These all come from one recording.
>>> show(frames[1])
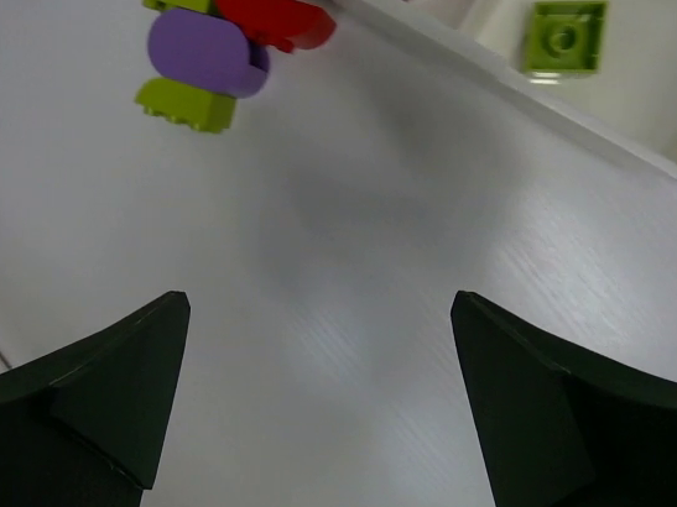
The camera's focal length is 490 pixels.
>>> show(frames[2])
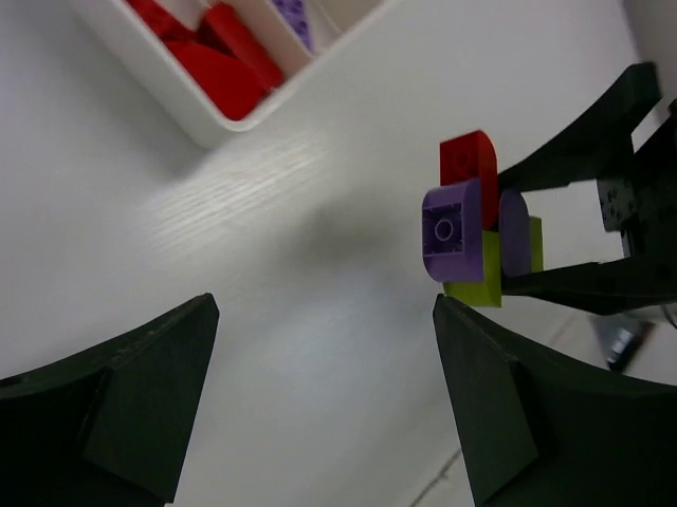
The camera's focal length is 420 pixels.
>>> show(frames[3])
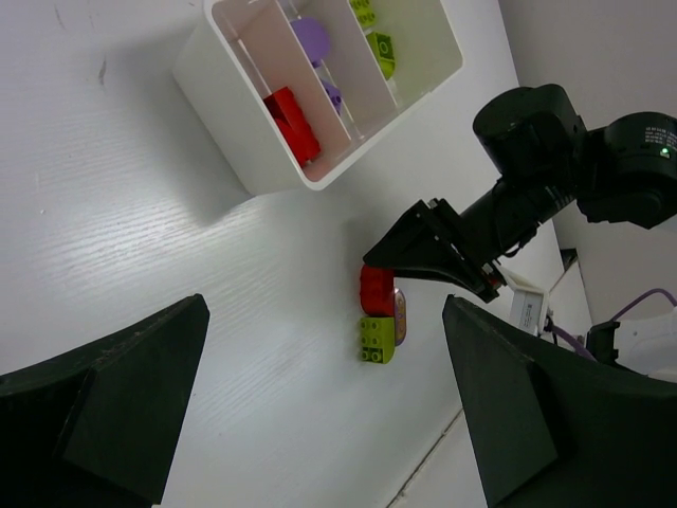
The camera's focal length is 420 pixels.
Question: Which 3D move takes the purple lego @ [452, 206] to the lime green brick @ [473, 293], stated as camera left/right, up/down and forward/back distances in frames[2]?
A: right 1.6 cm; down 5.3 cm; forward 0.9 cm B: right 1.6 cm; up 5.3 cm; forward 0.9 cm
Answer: A

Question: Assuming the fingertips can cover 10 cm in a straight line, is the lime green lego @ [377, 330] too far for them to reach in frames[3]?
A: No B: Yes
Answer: B

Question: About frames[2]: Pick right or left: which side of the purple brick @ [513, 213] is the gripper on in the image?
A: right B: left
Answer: B

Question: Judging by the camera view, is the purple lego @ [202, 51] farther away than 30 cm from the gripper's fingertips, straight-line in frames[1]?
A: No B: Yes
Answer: A

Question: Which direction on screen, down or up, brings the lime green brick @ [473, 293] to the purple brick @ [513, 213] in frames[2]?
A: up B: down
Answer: A

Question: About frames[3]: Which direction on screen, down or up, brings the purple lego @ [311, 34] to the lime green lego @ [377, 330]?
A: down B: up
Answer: A

